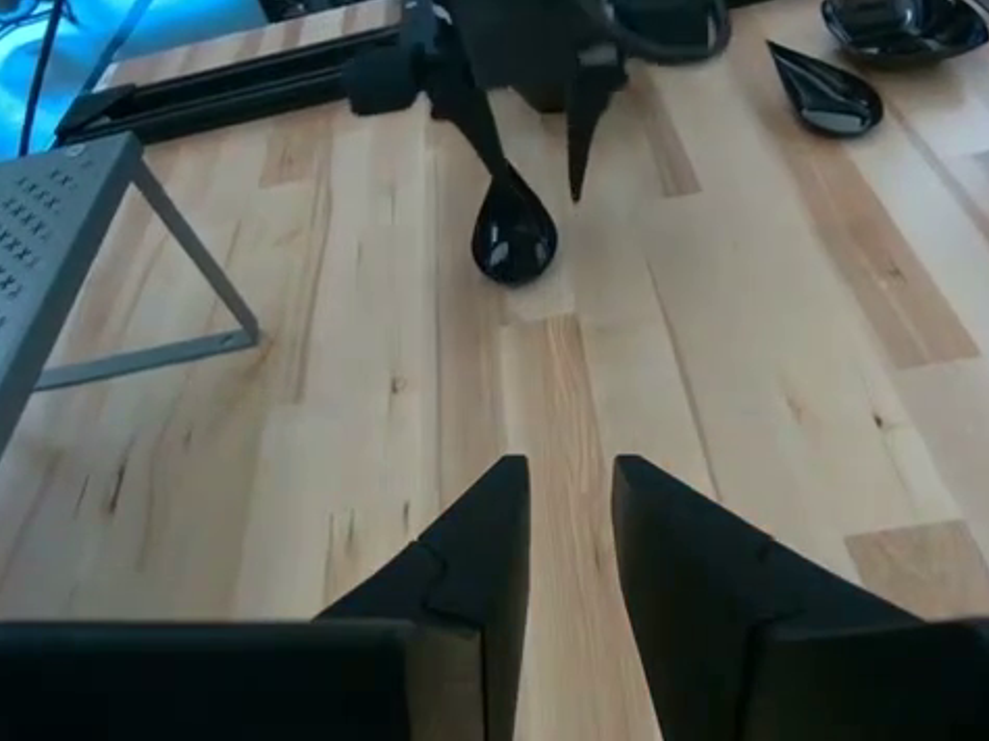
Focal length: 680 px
The pointed black plate near (833, 98) relative to the end effector axis, up/down, as seen from the wrist camera?
Answer: Up 7 cm.
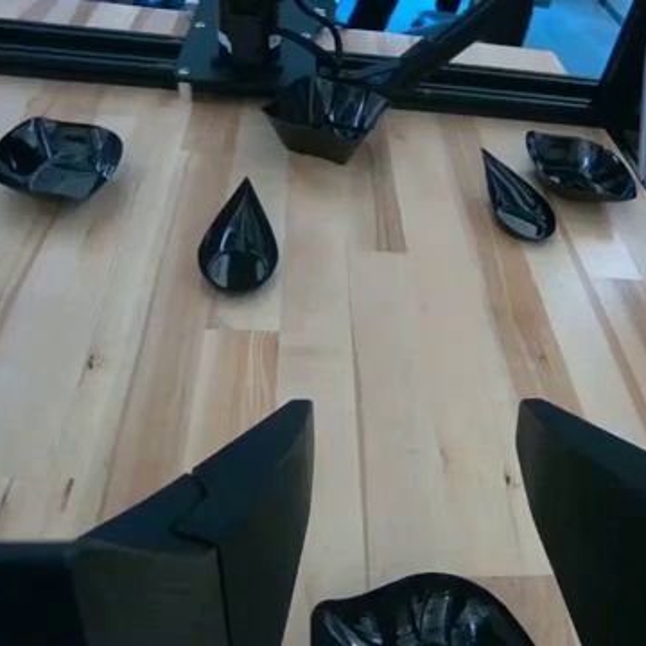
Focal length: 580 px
The dark plate near (52, 160) relative to the end effector axis, up/down, as seen from the wrist camera?
Answer: Up 3 cm.
